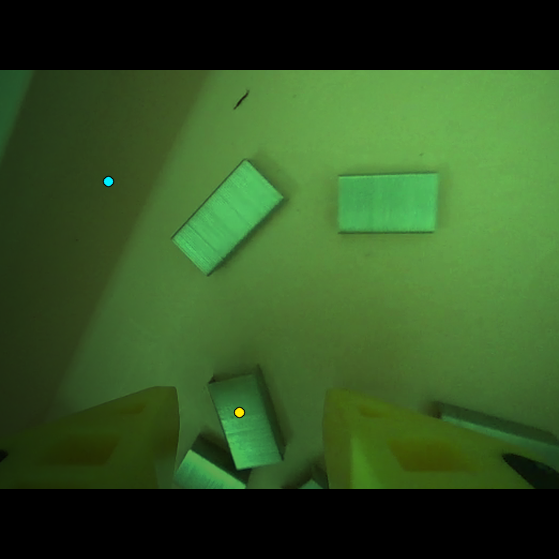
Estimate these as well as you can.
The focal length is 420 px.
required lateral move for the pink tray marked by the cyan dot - Left.
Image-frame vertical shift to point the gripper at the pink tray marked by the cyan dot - Up.
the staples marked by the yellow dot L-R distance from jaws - Left: 0.1 inches.
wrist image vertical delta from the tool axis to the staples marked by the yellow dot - Down: 0.3 inches.
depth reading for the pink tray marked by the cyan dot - 3.3 inches.
